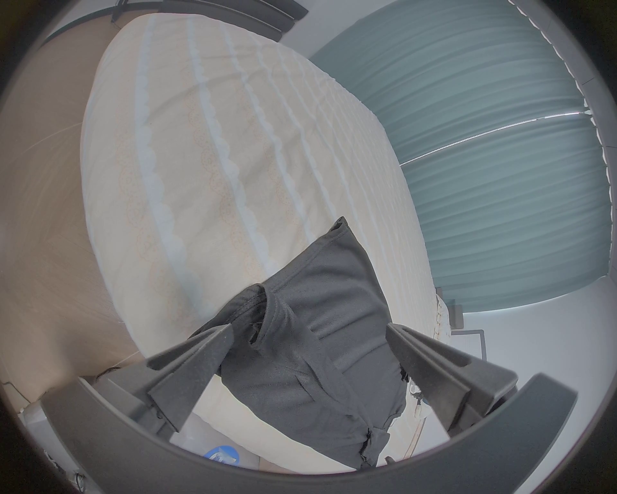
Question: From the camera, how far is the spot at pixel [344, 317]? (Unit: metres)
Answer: Around 0.240 m

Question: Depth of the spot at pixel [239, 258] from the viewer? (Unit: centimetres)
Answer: Around 15.0 cm

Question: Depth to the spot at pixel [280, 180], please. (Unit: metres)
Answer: Around 0.201 m

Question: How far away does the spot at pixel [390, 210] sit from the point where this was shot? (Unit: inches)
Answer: Around 21.0 in

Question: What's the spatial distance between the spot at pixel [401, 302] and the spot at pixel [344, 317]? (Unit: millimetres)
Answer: Around 323 mm

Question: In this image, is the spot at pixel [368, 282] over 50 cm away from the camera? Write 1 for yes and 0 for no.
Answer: 0

